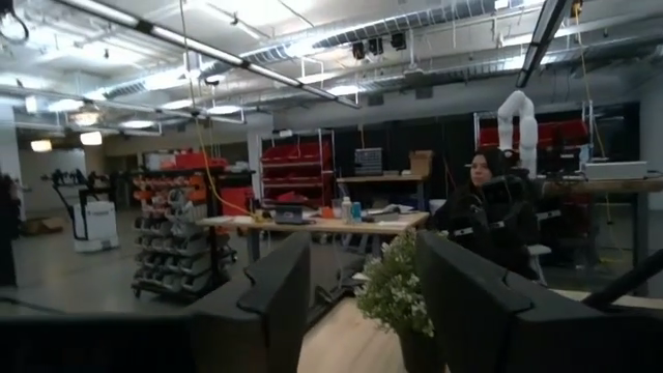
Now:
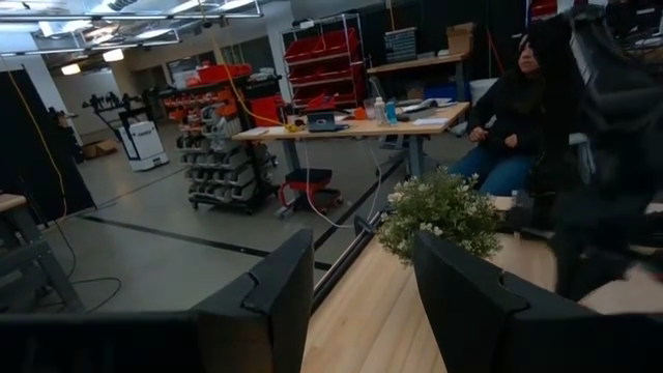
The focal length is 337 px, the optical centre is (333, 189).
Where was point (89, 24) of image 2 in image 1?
[77, 108]
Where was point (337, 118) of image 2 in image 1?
[304, 214]
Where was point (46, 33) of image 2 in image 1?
[29, 109]
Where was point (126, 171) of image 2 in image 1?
[67, 252]
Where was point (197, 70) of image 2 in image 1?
[174, 155]
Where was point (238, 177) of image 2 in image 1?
[193, 265]
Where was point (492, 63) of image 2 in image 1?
[448, 187]
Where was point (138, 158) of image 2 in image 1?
[85, 238]
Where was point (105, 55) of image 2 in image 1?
[82, 136]
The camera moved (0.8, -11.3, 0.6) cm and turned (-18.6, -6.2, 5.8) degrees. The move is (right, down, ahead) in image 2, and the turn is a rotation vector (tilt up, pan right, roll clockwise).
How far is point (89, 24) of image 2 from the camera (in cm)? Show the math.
Match in image 1: (77, 108)
Lens distortion: small
Without the rotation = (77, 108) rotated by (18.6, 6.2, -5.8) degrees = (91, 18)
Shift in y = 18 − 24 = -6 px, too small to triangulate
Depth ≈ 524.9 cm
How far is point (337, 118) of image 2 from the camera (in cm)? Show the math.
Match in image 1: (304, 214)
Lens distortion: small
Without the rotation = (304, 214) rotated by (18.6, 6.2, -5.8) degrees = (338, 104)
Shift in y = 104 − 118 = -14 px
Pixels from centre = 104 − 189 = -85 px
Depth = (focal length × move down − pixels from centre × move ahead) ÷ shift = (337 × (-11.3) − (-85) × 0.6) ÷ (-14) = (-3808.1 − (-51)) ÷ (-14) = -3757.1 ÷ (-14) = 268.4 cm
